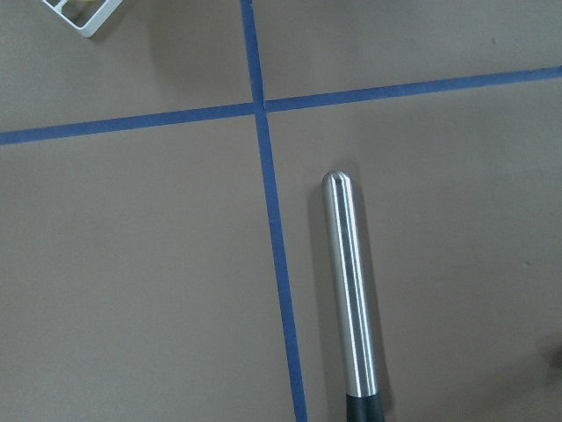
Q: Estimate the camera's range to pixel (358, 260). In inches, please. Tell me briefly.
A: 12.8 inches from the camera.
Q: how far away is pixel (445, 365) from pixel (248, 195)
In inches, please. Tell me briefly.
A: Looks like 8.5 inches.
Q: Report the point-to-point distance between pixel (358, 260) and pixel (345, 295). In inches, please. Tell me briefly.
A: Around 1.2 inches, point to point.
